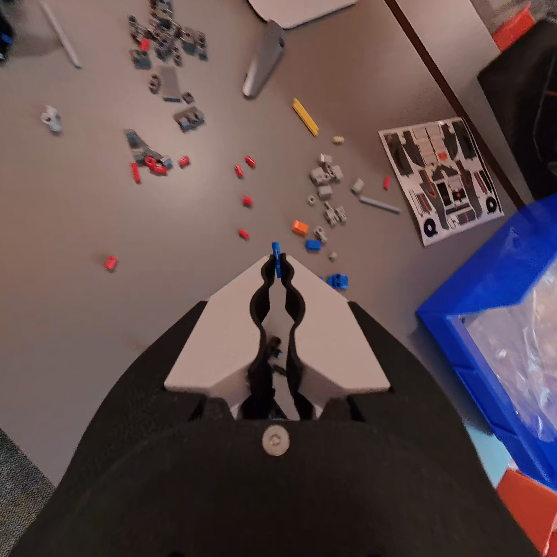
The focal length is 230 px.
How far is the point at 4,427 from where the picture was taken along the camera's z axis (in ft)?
0.519

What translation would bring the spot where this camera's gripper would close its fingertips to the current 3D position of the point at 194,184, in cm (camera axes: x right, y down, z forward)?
(-7.8, -7.2, 6.4)

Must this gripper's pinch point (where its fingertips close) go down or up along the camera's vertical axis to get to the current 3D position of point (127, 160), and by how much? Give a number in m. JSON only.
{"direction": "up", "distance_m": 0.087}

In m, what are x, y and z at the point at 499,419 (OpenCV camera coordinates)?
(0.218, 0.139, 0.230)

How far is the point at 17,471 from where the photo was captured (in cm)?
70.9

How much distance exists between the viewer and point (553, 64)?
0.956ft

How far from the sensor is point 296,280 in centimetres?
10.7

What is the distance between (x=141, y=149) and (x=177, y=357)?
8.13 inches

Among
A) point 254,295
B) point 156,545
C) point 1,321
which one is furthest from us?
point 1,321

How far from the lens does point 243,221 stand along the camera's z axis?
8.86 inches

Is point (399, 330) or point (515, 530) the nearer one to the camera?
point (515, 530)

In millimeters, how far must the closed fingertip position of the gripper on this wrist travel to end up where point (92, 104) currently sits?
212

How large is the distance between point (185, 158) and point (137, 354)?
17.3 cm

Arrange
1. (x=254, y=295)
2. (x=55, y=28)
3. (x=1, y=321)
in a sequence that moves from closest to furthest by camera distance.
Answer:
(x=254, y=295)
(x=1, y=321)
(x=55, y=28)

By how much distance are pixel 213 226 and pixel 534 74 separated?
1.521 feet

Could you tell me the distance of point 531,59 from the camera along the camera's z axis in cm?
30.4

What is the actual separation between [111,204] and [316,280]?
18.9 cm

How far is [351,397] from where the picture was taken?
0.062 metres

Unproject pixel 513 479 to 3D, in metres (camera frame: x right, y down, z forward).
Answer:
(1.119, 0.961, 1.115)

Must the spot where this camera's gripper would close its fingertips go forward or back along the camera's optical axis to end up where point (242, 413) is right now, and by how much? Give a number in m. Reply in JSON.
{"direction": "forward", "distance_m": 0.051}

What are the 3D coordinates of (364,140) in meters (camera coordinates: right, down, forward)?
(0.102, -0.165, 0.279)

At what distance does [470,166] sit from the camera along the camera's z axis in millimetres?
326

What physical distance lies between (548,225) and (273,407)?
1.095 ft

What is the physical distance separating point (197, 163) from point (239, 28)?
0.538 ft

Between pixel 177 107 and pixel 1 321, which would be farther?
pixel 177 107

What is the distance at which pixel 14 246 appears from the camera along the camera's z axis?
17.2cm
